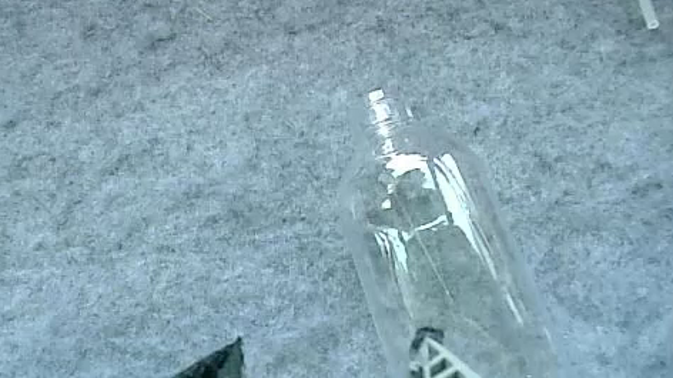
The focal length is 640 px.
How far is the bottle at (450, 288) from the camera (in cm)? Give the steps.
Actual size ≈ 4.8 cm
Opposite edges: (375, 322), (520, 258)
Size in pixels = √((520 − 375)² + (322 − 258)²) = 158 px
Depth = focal length × actual size ÷ size in pixels = 640 × 4.8 ÷ 158 = 19.4 cm
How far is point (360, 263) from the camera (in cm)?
19.4
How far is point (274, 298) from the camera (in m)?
0.19
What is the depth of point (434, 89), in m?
0.22
